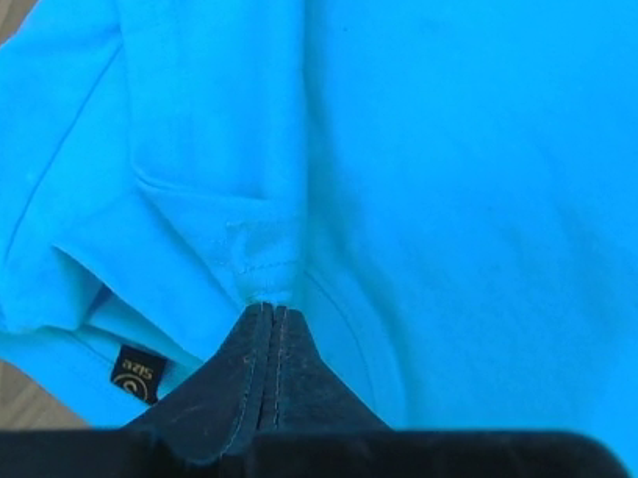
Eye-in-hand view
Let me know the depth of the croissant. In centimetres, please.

can't see any croissant

Point to the dark neck label, then give the depth in centimetres.

[127, 375], 20.1 centimetres

